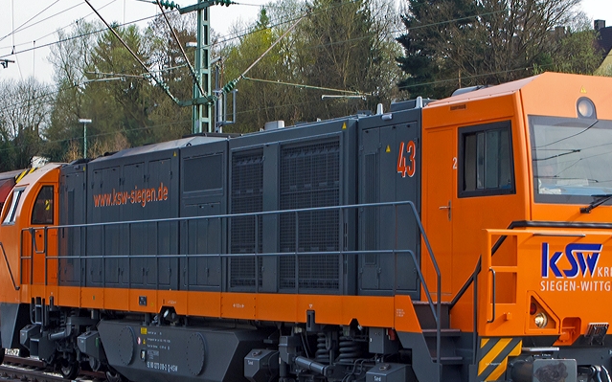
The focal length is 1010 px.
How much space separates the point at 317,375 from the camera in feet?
36.8

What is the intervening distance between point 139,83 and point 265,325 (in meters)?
40.3

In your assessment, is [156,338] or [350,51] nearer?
[156,338]

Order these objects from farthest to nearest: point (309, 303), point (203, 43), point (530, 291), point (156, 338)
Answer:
1. point (203, 43)
2. point (156, 338)
3. point (309, 303)
4. point (530, 291)

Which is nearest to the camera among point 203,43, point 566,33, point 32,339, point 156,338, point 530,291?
point 530,291

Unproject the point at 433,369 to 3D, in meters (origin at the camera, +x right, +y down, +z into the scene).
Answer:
(1.19, 1.67, 9.53)

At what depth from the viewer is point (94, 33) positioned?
170 feet

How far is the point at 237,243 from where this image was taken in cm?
1275

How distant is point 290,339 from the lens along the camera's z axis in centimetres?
1167

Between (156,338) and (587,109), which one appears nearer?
(587,109)

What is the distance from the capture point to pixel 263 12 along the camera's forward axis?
57962 millimetres

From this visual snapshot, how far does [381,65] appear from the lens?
156 feet

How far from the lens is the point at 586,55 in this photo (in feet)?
143

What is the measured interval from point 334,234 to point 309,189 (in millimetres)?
723

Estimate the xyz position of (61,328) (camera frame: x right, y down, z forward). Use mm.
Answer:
(-4014, 2268, 16314)

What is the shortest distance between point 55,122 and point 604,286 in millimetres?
47431

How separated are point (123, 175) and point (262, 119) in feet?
103

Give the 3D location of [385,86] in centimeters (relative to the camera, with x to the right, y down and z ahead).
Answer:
(361, -478, 4707)

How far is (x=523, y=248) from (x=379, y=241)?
1999 mm

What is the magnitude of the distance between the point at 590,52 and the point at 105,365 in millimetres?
33638

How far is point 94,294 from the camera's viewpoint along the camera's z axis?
1510cm

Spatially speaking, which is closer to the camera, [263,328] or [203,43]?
[263,328]

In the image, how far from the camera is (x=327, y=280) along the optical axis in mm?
11329
